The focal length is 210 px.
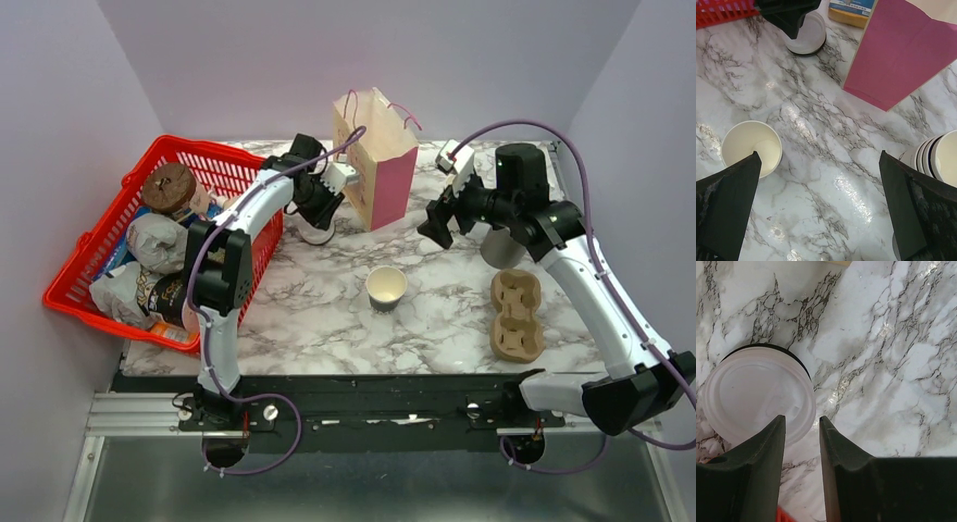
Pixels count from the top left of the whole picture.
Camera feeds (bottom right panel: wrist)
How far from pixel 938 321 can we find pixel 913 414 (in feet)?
0.33

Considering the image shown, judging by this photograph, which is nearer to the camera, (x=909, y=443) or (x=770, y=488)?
(x=770, y=488)

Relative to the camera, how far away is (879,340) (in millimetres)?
216

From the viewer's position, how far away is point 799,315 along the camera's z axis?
0.647 ft

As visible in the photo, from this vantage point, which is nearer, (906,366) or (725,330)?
(725,330)

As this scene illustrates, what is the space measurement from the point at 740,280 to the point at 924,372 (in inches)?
7.99

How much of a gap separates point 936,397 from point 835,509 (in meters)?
0.22

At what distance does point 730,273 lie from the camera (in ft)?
0.58

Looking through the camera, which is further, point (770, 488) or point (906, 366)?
point (906, 366)

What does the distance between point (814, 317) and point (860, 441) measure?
148 mm

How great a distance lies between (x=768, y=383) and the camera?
169mm

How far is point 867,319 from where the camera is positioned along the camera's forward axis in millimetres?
208

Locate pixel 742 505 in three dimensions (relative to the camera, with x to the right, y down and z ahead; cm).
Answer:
(-2.5, 3.4, 6.1)

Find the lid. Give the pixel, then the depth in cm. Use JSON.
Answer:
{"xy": [759, 394], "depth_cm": 17.2}

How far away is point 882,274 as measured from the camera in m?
0.20

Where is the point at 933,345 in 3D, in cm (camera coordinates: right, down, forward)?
(11.0, -4.7, 22.7)

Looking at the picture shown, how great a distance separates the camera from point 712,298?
0.595ft

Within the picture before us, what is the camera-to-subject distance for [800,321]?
7.84 inches
